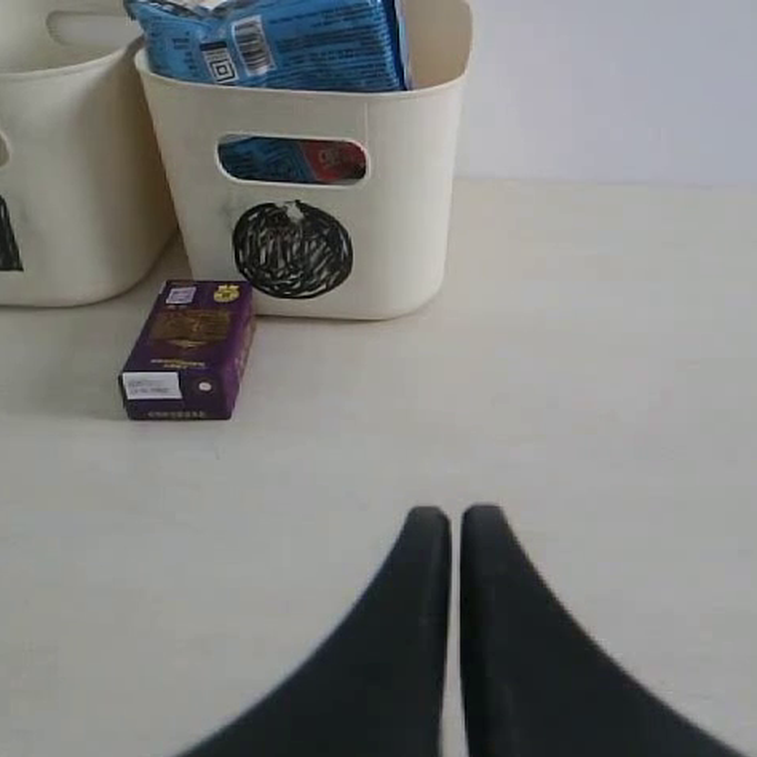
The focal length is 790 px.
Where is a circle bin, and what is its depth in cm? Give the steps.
Location: (382, 224)
Edge pixels: (174, 202), (455, 148)
Apparent span = √((455 - 174)² + (202 - 148)²) = 286 px
Real span ≈ 15.7 cm
Distance from the camera = focal length · real span / apparent span = 790 · 15.7 / 286 = 43.4 cm
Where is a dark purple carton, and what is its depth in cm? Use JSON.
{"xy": [184, 371], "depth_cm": 38.4}
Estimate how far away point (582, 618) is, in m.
0.311
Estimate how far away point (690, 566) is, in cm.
33.4
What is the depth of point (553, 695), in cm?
7.0
